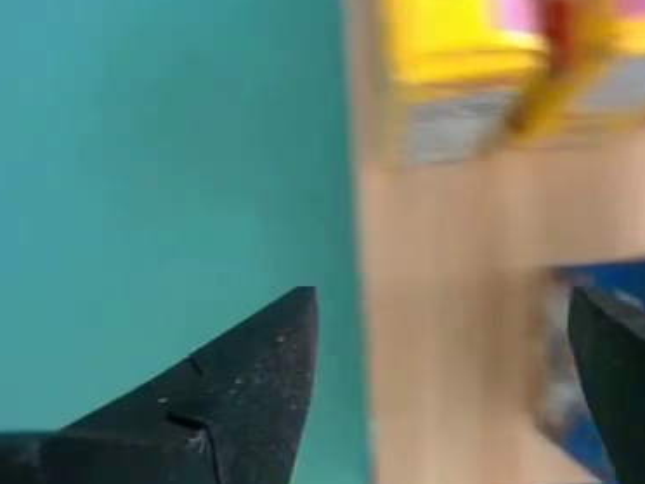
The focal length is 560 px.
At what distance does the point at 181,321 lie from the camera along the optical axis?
1.032 ft

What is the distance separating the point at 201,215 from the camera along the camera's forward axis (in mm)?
319

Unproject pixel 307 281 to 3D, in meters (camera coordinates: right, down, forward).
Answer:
(-0.007, 0.021, 0.311)

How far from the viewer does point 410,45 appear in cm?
14.8

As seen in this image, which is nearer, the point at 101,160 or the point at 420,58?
the point at 420,58

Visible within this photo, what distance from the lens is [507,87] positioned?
163 millimetres

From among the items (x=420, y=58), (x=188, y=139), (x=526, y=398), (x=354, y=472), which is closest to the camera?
(x=420, y=58)

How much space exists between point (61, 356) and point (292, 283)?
0.124 metres

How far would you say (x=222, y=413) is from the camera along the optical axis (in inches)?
2.59

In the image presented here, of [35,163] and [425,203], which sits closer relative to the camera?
[425,203]

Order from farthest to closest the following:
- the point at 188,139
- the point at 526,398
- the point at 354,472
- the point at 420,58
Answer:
1. the point at 188,139
2. the point at 354,472
3. the point at 526,398
4. the point at 420,58

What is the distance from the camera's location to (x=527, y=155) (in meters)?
0.264

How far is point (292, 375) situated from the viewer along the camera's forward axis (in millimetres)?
90

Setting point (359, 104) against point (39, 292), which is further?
point (39, 292)

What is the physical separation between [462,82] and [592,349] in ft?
0.299

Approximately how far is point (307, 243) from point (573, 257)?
0.139m

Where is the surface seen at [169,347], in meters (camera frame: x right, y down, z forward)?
(-0.079, 0.055, 0.314)

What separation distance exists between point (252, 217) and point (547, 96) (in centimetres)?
17.3

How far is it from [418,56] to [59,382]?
26.2 cm

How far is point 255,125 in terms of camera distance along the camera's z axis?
321 mm

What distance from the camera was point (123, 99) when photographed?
0.327 meters

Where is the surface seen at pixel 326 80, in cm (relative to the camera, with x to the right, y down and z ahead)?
(0.3, -9.2, 32.0)

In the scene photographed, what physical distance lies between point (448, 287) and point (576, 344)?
0.541 feet
